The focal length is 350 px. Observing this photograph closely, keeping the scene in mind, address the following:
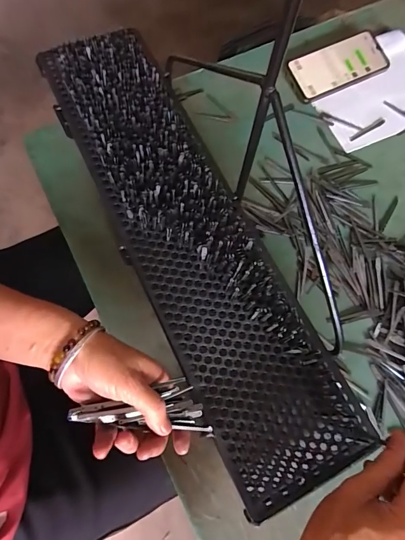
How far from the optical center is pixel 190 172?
0.41 metres

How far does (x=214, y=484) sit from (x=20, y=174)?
1.19 m

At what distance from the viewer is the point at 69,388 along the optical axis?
0.30m

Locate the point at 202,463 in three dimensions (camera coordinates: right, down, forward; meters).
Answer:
(0.000, 0.214, 0.392)

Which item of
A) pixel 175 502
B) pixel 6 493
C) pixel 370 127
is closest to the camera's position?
pixel 6 493

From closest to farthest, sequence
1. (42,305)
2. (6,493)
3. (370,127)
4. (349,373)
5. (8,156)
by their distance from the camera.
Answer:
(42,305), (6,493), (349,373), (370,127), (8,156)

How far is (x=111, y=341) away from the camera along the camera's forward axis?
12.27 inches

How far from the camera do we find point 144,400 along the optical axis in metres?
0.29

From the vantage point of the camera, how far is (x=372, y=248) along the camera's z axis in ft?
1.57

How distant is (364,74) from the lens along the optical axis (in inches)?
22.32

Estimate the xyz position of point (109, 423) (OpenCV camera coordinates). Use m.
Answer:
(-0.079, 0.131, 0.302)

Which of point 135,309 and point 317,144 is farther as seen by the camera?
point 317,144

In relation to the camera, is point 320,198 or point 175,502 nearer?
point 320,198

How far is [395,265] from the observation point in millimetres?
471

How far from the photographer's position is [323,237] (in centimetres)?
48.4

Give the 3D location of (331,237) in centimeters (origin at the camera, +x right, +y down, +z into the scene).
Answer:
(17.6, -4.4, 48.5)

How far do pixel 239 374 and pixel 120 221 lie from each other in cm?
21.4

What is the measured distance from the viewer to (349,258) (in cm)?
47.5

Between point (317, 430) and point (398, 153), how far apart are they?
1.390 feet

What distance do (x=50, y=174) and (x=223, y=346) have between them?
341 millimetres

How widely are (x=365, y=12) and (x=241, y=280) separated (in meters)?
0.57

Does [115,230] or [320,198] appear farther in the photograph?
[320,198]

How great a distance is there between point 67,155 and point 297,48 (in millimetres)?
415
